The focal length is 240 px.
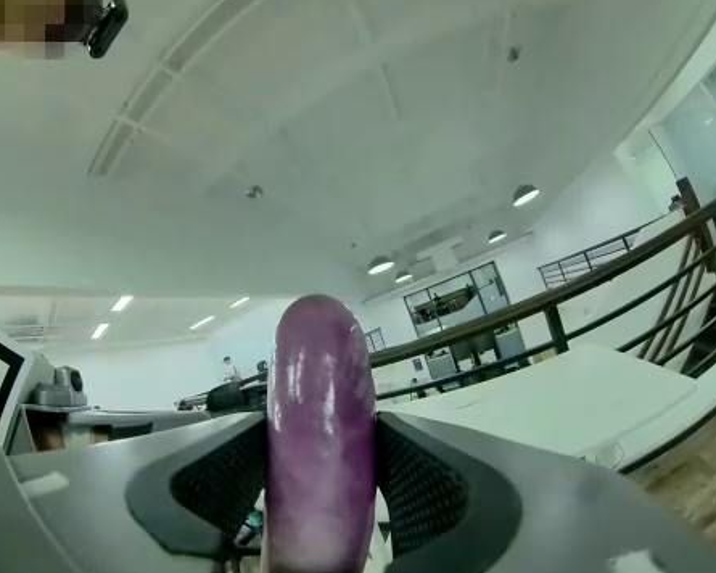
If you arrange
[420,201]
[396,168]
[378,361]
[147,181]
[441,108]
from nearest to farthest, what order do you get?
[378,361] → [147,181] → [441,108] → [396,168] → [420,201]

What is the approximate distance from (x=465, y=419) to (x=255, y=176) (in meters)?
3.466

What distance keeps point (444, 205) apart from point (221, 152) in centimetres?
495.8

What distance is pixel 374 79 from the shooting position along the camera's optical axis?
238.7 centimetres

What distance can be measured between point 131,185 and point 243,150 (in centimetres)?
139.3

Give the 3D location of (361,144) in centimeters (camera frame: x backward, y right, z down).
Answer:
(-330.0, 8.3, -207.6)

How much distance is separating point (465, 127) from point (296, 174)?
287.3cm

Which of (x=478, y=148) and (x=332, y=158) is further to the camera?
(x=478, y=148)

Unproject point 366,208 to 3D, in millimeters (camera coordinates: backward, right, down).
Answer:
(-4791, 177, -1563)

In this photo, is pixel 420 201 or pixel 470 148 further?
pixel 420 201

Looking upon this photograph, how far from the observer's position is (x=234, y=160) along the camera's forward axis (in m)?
2.587

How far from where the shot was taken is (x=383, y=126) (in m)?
3.125

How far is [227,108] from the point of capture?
1.972 meters

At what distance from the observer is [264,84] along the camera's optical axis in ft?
6.348

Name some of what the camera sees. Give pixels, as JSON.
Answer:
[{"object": "purple eggplant", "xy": [319, 467]}]

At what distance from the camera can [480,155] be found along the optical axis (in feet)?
14.054

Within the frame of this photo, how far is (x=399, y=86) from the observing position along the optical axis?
2.576 m

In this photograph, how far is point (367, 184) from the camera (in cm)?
415.6
